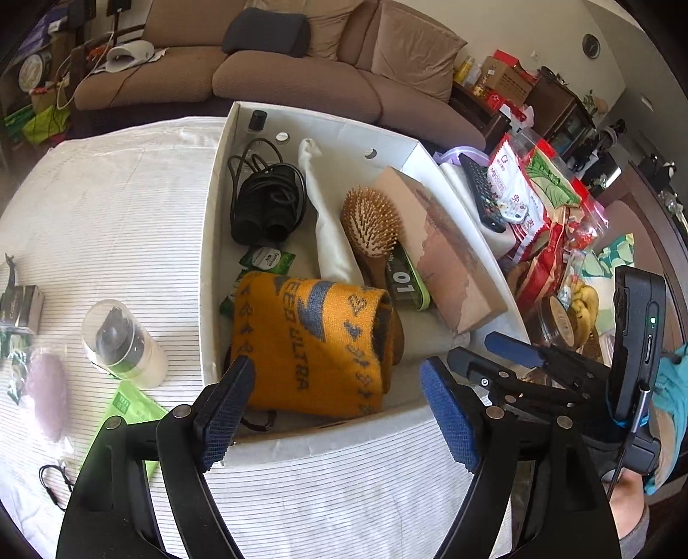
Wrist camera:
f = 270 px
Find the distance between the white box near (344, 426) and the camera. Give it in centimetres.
13.4 cm
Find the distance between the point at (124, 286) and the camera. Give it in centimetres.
22.1 cm
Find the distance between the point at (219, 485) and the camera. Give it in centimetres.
16.6 cm
